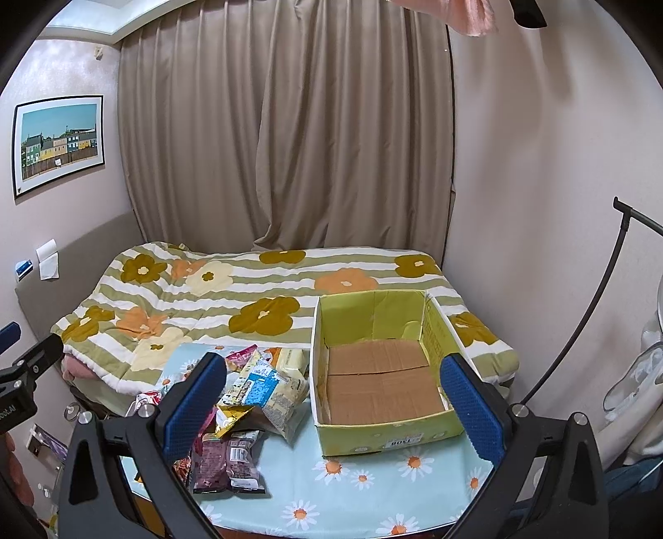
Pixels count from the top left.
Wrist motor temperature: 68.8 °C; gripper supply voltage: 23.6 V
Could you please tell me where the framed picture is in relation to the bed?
The framed picture hangs on the wall above the left end of the bed.
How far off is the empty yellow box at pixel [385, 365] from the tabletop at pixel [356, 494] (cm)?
27.4 cm
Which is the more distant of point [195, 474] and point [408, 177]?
point [408, 177]
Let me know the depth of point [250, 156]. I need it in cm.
131.9 cm
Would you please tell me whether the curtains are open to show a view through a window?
No, the curtains are drawn closed.
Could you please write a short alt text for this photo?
Robot grippers reach toward a table with a pile of packaged items and an open box, with a bed and curtains behind.
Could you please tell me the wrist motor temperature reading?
68.8 °C
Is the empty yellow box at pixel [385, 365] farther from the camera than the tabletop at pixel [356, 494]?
yes
